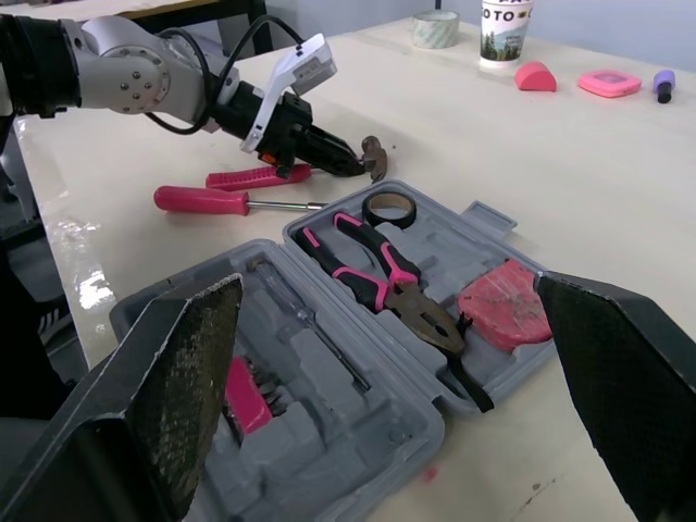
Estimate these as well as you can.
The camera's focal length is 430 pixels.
the depth at the bit holder seen at (245,392) in inches? Return JSON.
Answer: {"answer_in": 8.9}
How far is the tape roll seen at (390,218) from where the picture was taken in inches? Return JSON.
Answer: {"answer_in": 13.6}
how far away is the pliers seen at (405,297) from the camera in this shot
Give it in inches. Return JSON.
Answer: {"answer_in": 10.7}
Let me know the depth of the tape measure seen at (500,305). Give it in inches. Return JSON.
Answer: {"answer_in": 10.2}
distance camera pixel (84,244)
Give it in inches. Return JSON.
Answer: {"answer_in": 14.2}
